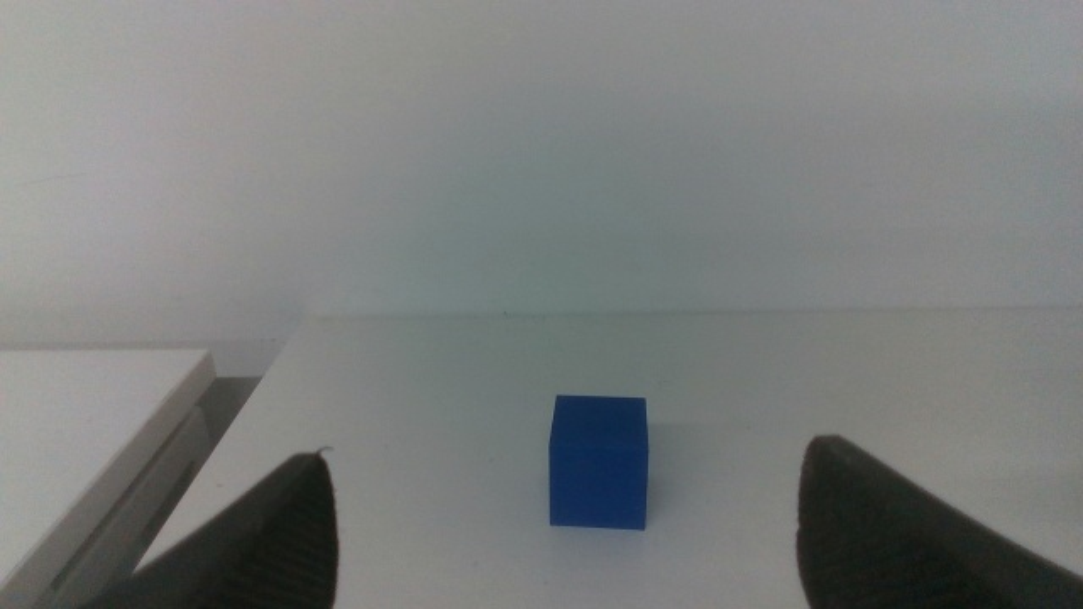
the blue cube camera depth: 38.4 centimetres
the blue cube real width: 5.0 centimetres
